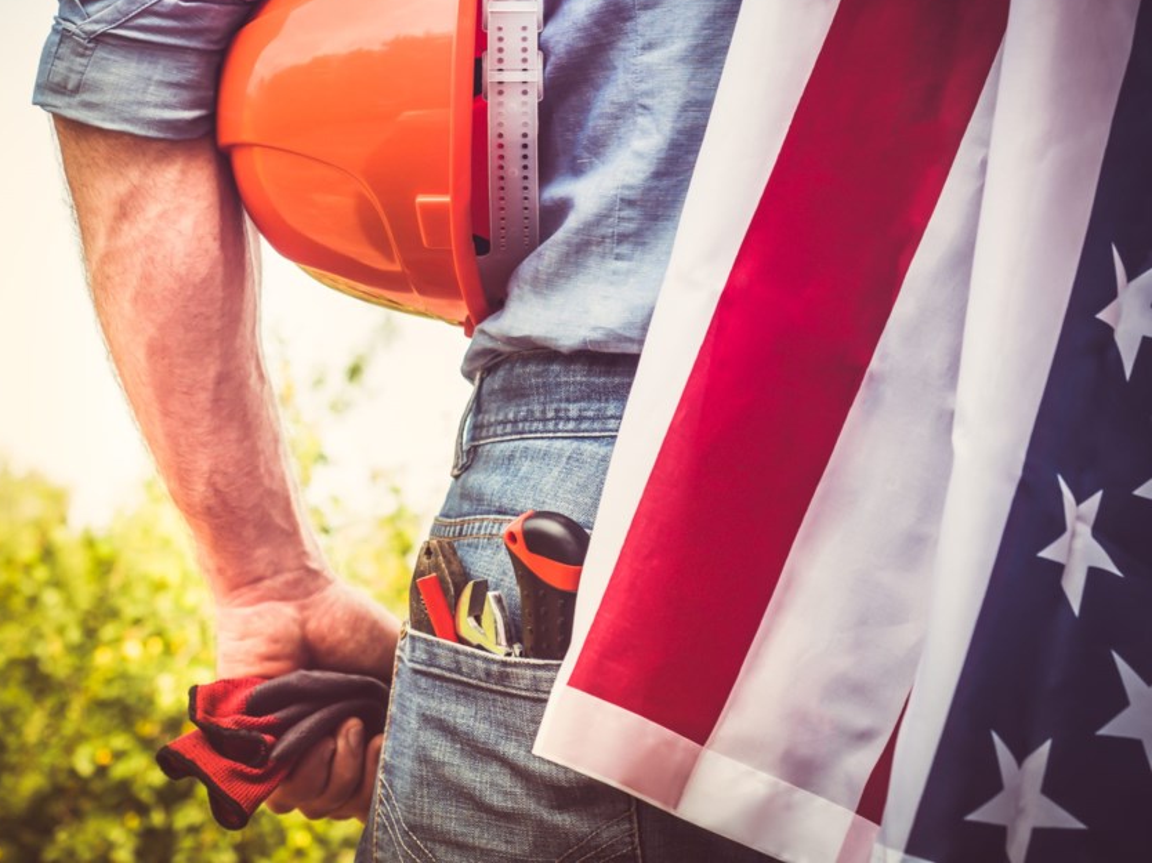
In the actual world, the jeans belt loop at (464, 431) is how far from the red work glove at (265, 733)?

23.9 cm.

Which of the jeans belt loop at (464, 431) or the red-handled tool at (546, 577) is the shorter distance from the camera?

The red-handled tool.

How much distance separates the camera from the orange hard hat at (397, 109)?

68.1 cm.

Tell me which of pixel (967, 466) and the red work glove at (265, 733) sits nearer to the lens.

Pixel (967, 466).

